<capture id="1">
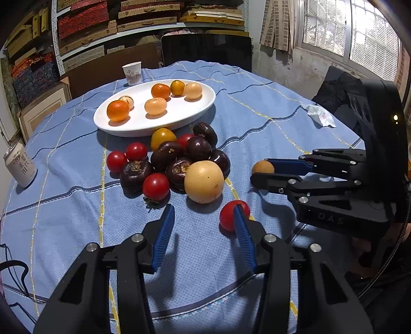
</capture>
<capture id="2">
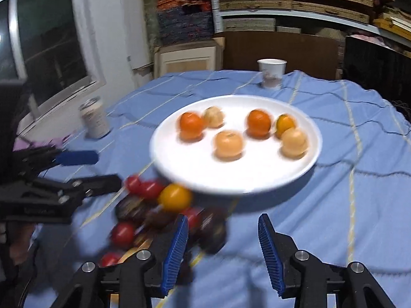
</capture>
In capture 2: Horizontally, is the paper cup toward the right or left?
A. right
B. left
A
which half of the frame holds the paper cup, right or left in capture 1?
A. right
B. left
B
